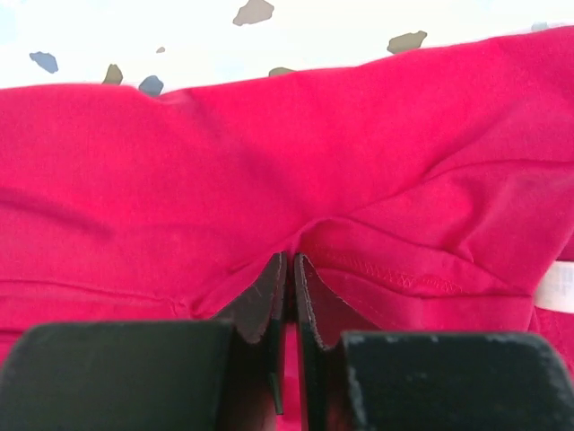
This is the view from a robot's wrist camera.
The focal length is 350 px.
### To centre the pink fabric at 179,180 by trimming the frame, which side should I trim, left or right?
right

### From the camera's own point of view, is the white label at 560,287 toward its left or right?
right

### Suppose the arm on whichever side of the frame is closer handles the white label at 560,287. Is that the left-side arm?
no

